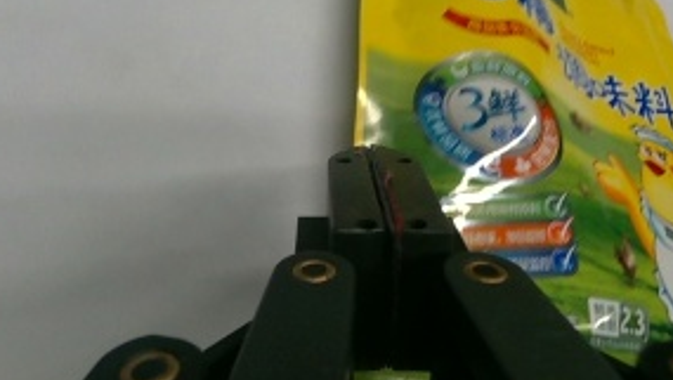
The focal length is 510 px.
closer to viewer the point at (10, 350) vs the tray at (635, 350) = No tray in view
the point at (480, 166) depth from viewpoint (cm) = 13.1
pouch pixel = (549, 112)
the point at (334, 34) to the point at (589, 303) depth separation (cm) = 3.5
